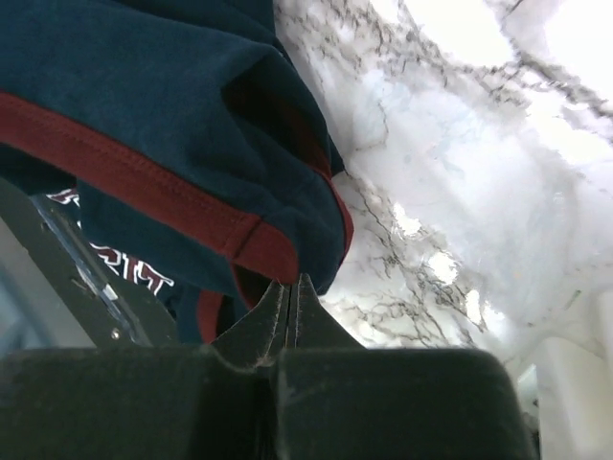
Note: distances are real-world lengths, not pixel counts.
Please determine how far apart pixel x=51, y=127 and pixel x=159, y=69 are. Answer: 0.043m.
Is pixel x=51, y=127 farther from the camera than pixel x=521, y=312? Answer: Nope.
What's the distance to pixel x=150, y=50 from the camera position? Answer: 0.143m.
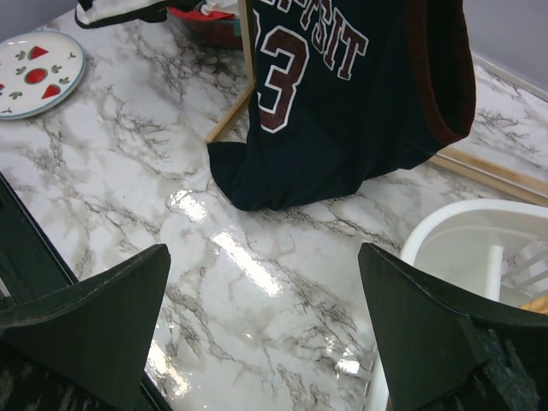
Please determine how far apart pixel x=349, y=159 and pixel x=93, y=247 are. Answer: 0.359m.
What's the distance to pixel x=22, y=272 from the camera position? Answer: 0.439m.
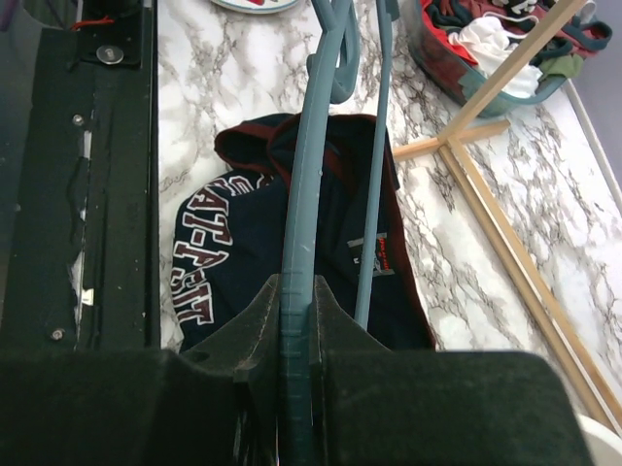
Please determine how far apart pixel x=334, y=192 and pixel x=389, y=266 are. Answer: 0.092m.
What's the distance to pixel x=389, y=266 from the camera position? Answer: 0.359m.
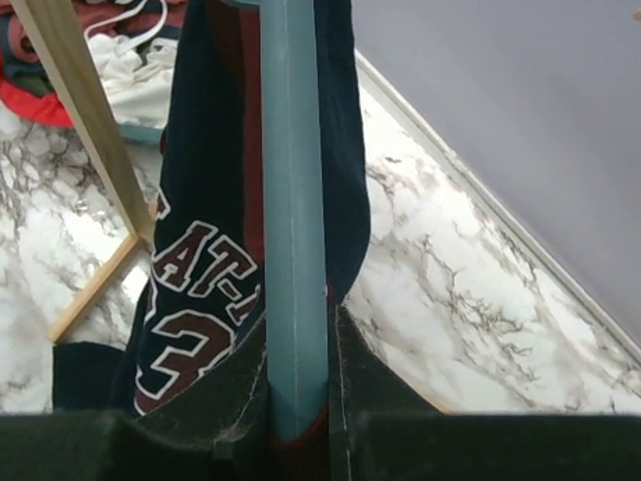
Please determine how far apart pixel x=4, y=70 and pixel x=496, y=112 are. Answer: 0.496m.
What's the distance to pixel x=4, y=70 from the camera position? Answer: 0.522m.
